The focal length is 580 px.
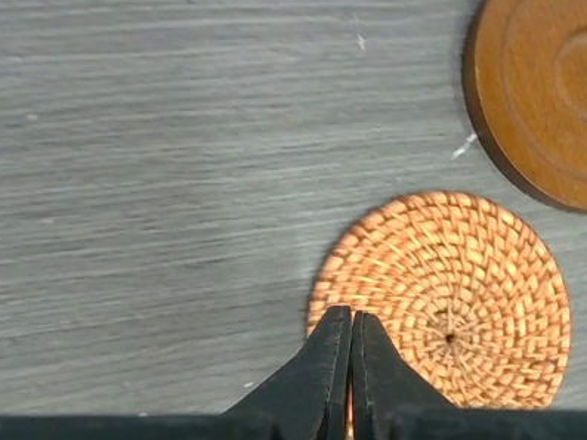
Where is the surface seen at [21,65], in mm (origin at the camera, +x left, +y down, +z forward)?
(88, -50, 202)

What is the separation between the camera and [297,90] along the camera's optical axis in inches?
8.43

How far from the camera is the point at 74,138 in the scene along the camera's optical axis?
203 millimetres

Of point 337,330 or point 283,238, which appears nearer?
point 337,330

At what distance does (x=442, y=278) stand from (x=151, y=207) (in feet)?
0.352

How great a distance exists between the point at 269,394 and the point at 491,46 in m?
0.176

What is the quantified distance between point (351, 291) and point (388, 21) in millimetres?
103

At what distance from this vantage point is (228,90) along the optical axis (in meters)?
0.211

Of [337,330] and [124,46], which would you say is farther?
[124,46]

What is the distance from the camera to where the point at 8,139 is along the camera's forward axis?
20.0cm

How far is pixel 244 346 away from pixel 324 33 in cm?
11.7

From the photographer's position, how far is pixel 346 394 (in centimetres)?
9.1

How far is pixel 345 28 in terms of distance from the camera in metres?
0.218

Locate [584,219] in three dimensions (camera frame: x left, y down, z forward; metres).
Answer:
(-0.120, -0.001, 0.228)

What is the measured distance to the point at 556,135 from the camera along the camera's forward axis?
218mm

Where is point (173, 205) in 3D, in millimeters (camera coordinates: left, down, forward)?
(41, -5, 205)

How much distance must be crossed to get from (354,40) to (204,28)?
0.054 metres

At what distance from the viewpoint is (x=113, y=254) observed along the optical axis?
201mm

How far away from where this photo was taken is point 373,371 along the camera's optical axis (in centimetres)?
9.6

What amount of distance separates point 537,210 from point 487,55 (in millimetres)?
64

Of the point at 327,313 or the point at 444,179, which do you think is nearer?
the point at 327,313
